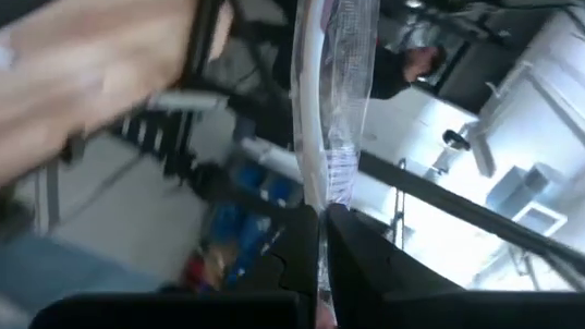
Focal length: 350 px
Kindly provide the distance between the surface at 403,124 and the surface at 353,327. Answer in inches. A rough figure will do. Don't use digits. one hundred ninety inches
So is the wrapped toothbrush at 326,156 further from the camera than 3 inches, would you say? yes
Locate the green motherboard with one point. not in this picture
